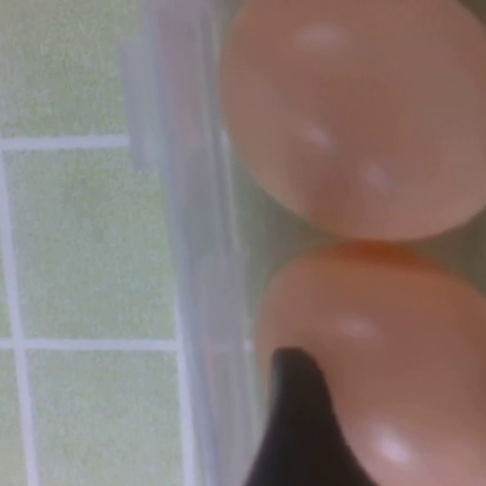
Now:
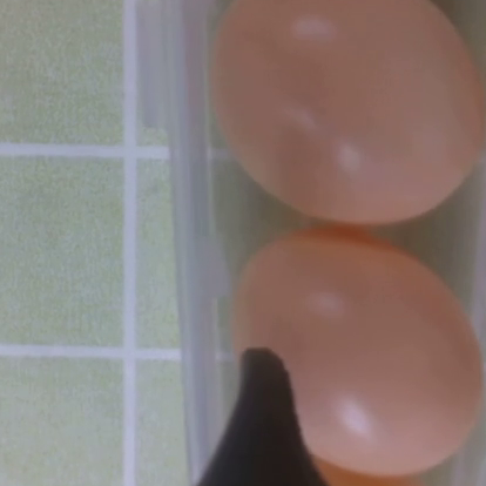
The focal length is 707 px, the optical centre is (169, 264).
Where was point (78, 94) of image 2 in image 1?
[115, 81]
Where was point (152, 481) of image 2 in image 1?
[210, 472]
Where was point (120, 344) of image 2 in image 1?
[172, 336]
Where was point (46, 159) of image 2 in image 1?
[87, 150]
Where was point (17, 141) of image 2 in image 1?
[56, 134]
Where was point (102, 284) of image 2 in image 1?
[151, 276]
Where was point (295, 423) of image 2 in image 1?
on the gripper
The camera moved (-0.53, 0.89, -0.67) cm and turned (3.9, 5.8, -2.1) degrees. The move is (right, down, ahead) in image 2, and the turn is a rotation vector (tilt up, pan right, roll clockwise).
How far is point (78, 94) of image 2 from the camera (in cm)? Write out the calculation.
Same point in image 1: (115, 81)
Lens distortion: small
With the camera's turn undone = (115, 81) rotated by (-3.9, -5.8, 2.1) degrees = (49, 126)
Disparity in y = 126 - 94 = 32 px
Pixels from centre = 126 - 264 = -138 px
Depth = (focal length × move down - pixels from centre × move ahead) / disparity = (707 × 0.89 - (-138) × (-0.67)) / 32 = (629.23 - 92.46) / 32 = 536.77 / 32 = 16.8 cm
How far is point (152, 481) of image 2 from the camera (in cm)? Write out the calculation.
Same point in image 1: (210, 472)
Lens distortion: small
With the camera's turn undone = (210, 472) rotated by (-3.9, -5.8, 2.1) degrees = (130, 525)
Disparity in y = 525 - 481 = 44 px
Pixels from centre = 525 - 264 = 261 px
Depth = (focal length × move down - pixels from centre × move ahead) / disparity = (707 × 0.89 - 261 × (-0.67)) / 44 = (629.23 - (-174.87)) / 44 = 804.1 / 44 = 18.3 cm
